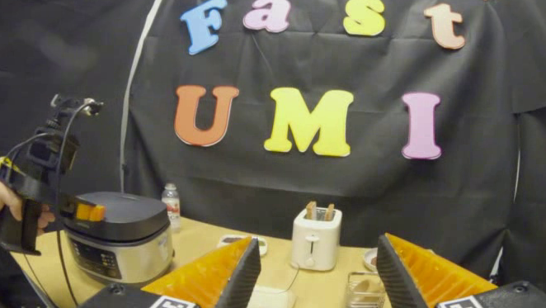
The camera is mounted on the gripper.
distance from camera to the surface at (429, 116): 37.0 in
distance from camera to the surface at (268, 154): 44.1 in
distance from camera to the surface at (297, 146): 43.2 in
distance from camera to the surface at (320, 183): 41.4 in
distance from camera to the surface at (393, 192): 38.4 in
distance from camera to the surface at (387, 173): 38.3 in
